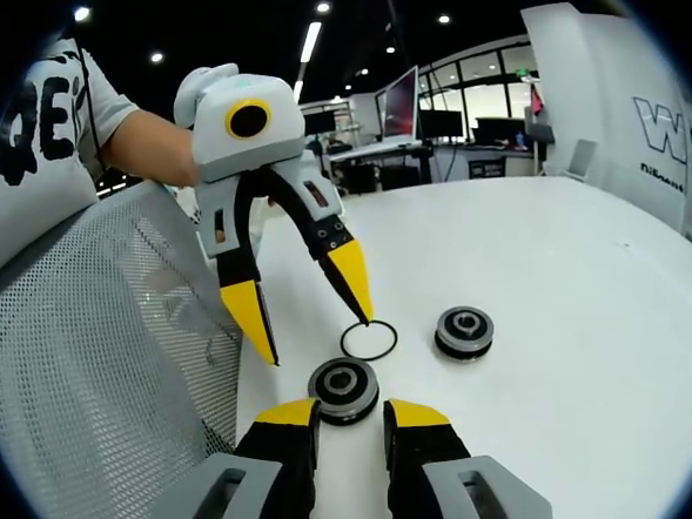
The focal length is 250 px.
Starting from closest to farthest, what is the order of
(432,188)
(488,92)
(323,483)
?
(323,483) → (432,188) → (488,92)

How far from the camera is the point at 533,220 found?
1.091 feet

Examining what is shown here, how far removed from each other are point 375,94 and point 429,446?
15.817 ft

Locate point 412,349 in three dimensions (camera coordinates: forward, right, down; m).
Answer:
(0.166, 0.048, 0.064)

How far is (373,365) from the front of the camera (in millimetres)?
160

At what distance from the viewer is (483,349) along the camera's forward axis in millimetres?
136

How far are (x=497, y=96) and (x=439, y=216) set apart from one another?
3.576 meters

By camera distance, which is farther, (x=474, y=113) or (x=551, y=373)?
(x=474, y=113)

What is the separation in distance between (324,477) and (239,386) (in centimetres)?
9.6

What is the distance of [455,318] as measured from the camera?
0.155m

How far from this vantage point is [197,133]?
0.112m

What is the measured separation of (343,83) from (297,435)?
4.830 m

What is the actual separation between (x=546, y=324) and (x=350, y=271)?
0.169 m

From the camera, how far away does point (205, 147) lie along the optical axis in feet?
0.390

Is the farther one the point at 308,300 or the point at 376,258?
the point at 376,258

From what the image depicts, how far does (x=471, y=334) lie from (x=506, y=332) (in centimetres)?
4.5

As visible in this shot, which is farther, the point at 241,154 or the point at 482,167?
the point at 482,167

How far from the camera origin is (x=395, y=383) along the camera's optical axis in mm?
143

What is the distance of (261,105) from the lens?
4.72 inches

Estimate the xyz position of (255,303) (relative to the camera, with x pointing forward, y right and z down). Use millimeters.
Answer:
(123, -48, 23)

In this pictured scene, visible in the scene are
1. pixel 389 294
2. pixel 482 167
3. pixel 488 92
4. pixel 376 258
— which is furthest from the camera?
pixel 488 92

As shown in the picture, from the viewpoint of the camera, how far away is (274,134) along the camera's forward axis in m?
0.136

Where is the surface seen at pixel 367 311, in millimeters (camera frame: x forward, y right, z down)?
(138, 12, 30)
